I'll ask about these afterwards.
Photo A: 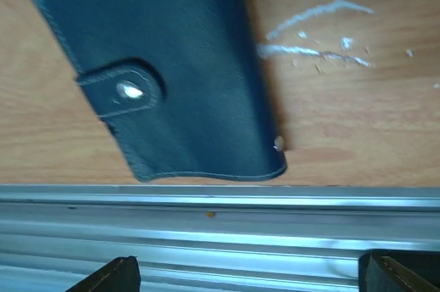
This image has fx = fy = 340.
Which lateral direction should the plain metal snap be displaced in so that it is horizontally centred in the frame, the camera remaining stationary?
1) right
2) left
1
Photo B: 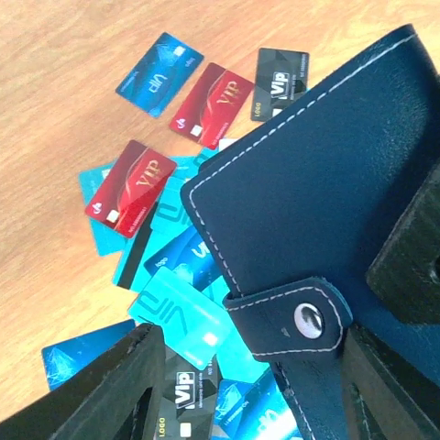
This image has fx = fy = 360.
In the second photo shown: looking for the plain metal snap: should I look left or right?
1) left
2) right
2
